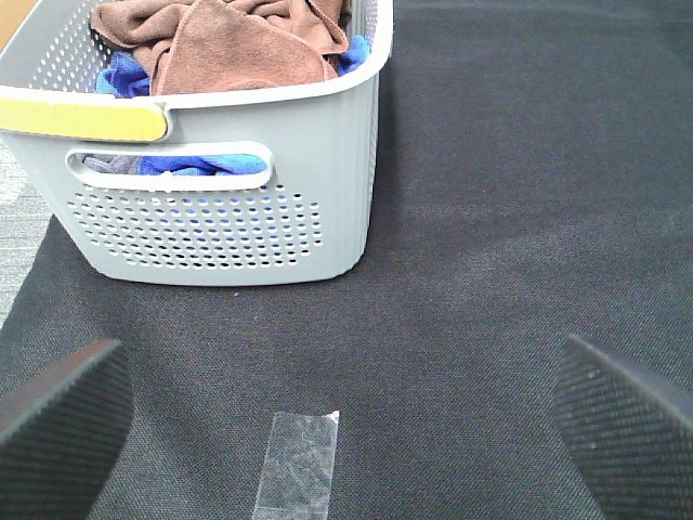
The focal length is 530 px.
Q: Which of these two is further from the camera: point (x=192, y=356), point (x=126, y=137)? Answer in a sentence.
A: Between point (x=126, y=137) and point (x=192, y=356), the one that lies farther from the camera is point (x=192, y=356).
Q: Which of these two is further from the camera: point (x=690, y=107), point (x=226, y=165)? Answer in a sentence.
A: Between point (x=226, y=165) and point (x=690, y=107), the one that lies farther from the camera is point (x=690, y=107).
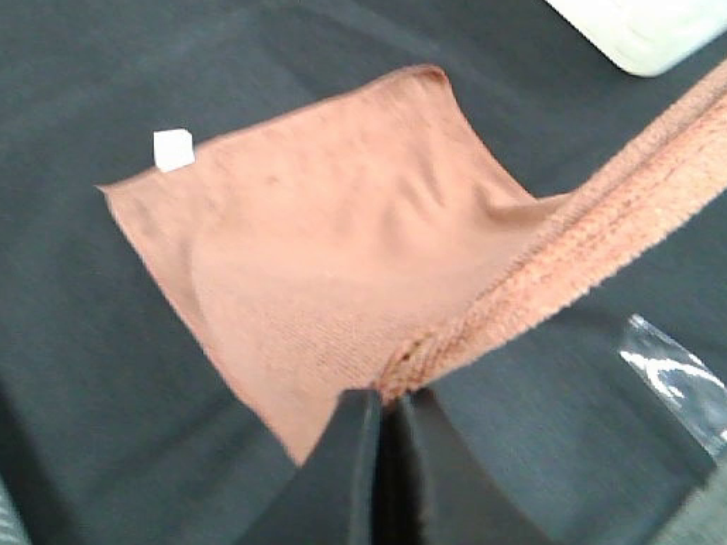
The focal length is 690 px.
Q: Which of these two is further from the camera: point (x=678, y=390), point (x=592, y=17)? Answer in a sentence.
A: Between point (x=592, y=17) and point (x=678, y=390), the one that lies farther from the camera is point (x=592, y=17).
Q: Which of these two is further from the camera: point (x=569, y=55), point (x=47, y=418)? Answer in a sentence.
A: Between point (x=47, y=418) and point (x=569, y=55), the one that lies farther from the camera is point (x=569, y=55).
